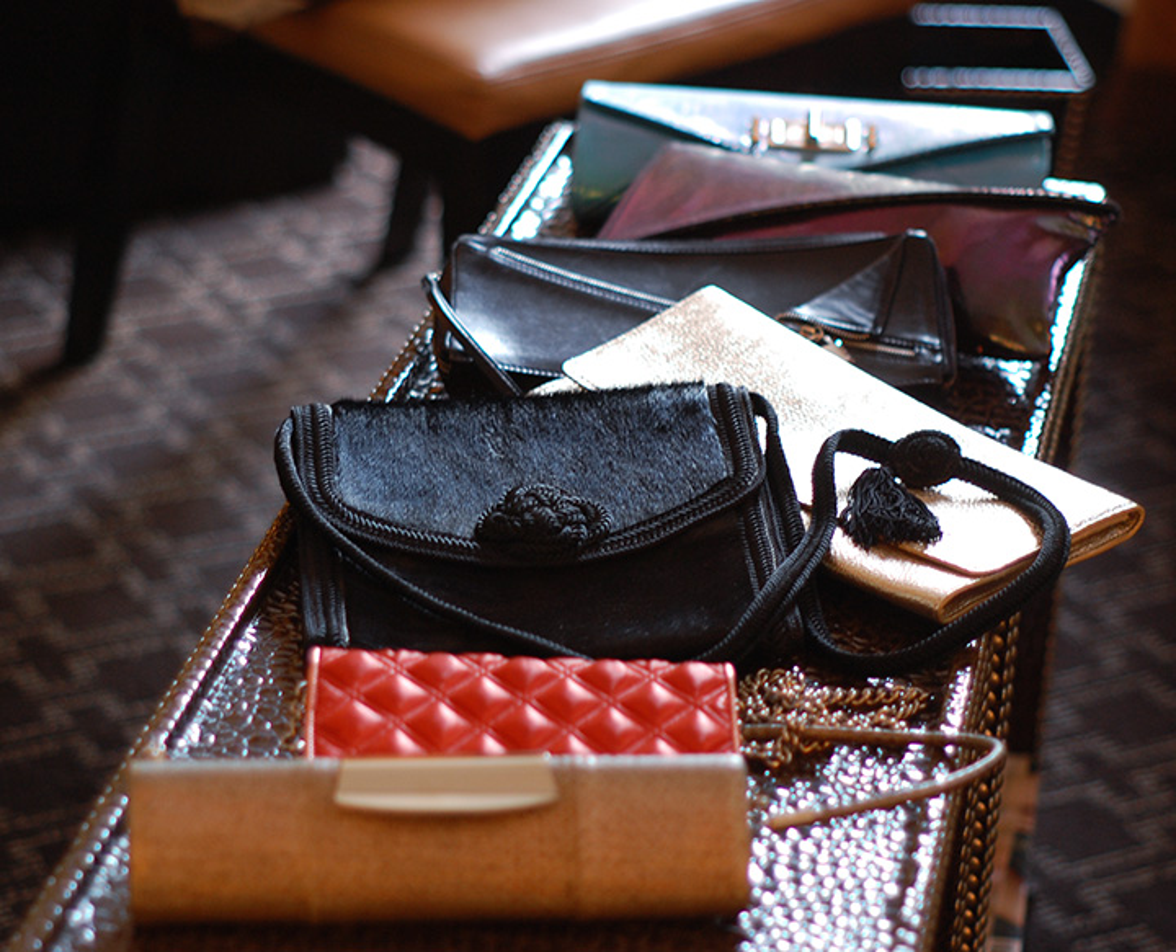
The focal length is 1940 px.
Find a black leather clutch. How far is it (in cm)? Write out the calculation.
Position in the image: (546, 526)
Edge pixels: (296, 516), (825, 541)
Apparent size = sqrt((825 - 296)^2 + (541 - 516)^2) = 530 px
Physical size ≈ 22.8 cm
Depth = focal length * physical size / apparent size = 1940 * 22.8 / 530 = 83.5 cm
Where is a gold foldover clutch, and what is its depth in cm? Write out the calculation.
Position in the image: (436, 836)
Edge pixels: (133, 841), (745, 831)
Apparent size = sqrt((745 - 133)^2 + (841 - 831)^2) = 612 px
Physical size ≈ 22.0 cm
Depth = focal length * physical size / apparent size = 1940 * 22.0 / 612 = 69.7 cm
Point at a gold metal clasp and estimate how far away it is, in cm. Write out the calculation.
Position in the image: (812, 134)
Edge pixels: (752, 133), (876, 136)
Apparent size = sqrt((876 - 752)^2 + (136 - 133)^2) = 124 px
Physical size ≈ 7.7 cm
Depth = focal length * physical size / apparent size = 1940 * 7.7 / 124 = 120.5 cm
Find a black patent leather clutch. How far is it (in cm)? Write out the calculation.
Position in the image: (642, 281)
Edge pixels: (436, 301), (946, 296)
Apparent size = sqrt((946 - 436)^2 + (301 - 296)^2) = 510 px
Physical size ≈ 26.7 cm
Depth = focal length * physical size / apparent size = 1940 * 26.7 / 510 = 101.6 cm
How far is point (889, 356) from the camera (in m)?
1.006
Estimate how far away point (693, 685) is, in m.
0.770
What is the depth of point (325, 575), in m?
0.824
